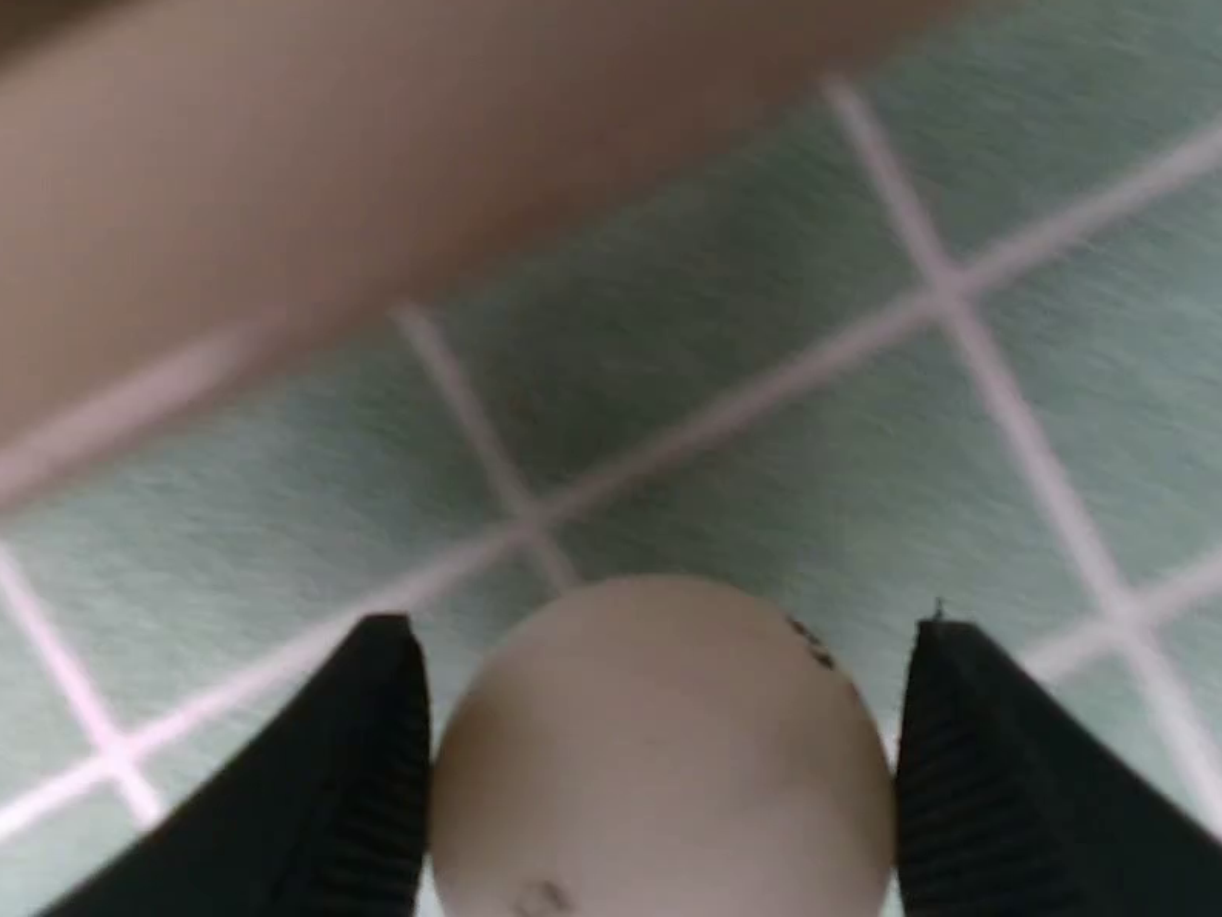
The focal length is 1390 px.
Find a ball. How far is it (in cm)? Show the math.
Location: (662, 773)
Endpoints: (440, 746), (882, 746)
Apparent span = 882 − 440 = 442 px
True span ≈ 3.4 cm
Distance from the camera = focal length × true span / apparent span = 1390 × 3.4 / 442 = 10.7 cm
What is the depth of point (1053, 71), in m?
0.132
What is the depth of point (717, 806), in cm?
9.9
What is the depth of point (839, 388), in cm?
13.4
